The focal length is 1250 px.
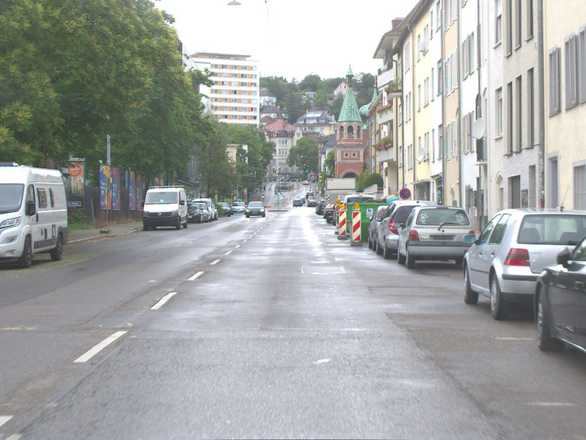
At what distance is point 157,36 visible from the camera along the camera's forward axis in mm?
39622

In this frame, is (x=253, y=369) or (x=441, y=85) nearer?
(x=253, y=369)

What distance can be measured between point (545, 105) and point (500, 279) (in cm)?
2156

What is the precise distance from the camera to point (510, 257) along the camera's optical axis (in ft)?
52.4

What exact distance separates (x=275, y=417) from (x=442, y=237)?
1969 cm

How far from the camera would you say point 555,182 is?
3622cm

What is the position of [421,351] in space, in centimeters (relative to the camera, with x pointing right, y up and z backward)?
(126, -128, -1234)

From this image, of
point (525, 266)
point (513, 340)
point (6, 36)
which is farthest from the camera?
point (6, 36)

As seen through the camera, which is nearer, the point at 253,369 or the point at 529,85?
the point at 253,369

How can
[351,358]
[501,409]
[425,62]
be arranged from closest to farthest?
[501,409], [351,358], [425,62]

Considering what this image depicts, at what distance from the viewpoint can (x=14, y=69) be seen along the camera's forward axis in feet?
110

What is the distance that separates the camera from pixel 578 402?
9506mm

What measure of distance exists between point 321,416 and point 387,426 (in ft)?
1.59

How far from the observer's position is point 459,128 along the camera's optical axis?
2431 inches

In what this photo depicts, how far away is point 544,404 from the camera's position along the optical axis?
9477 mm

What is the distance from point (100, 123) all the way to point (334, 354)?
42319 millimetres

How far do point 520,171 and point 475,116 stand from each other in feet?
48.3

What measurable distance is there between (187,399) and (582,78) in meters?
25.9

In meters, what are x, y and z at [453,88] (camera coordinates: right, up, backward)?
(8.22, 6.68, -64.21)

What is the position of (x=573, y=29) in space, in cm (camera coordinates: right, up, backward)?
(762, 514, -3403)

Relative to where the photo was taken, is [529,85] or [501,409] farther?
[529,85]

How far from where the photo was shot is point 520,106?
41782 mm

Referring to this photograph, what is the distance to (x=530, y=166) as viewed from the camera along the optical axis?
39.5 m
